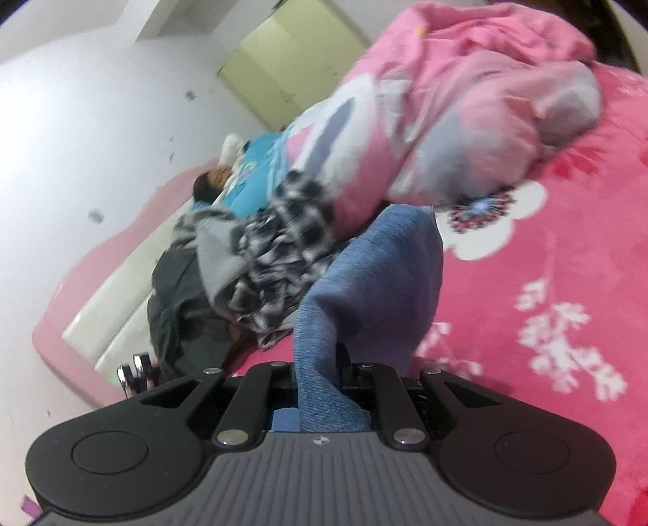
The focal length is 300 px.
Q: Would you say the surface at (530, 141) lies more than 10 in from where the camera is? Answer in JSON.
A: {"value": true}
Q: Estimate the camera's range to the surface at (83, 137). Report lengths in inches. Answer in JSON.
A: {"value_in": 45.1}
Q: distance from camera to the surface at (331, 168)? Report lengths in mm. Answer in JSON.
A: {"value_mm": 579}
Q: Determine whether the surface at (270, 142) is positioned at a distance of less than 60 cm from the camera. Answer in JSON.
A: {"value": false}
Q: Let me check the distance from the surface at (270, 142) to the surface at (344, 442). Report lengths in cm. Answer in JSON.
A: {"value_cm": 129.8}
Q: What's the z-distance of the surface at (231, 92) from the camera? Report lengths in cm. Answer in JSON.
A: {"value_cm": 208.5}
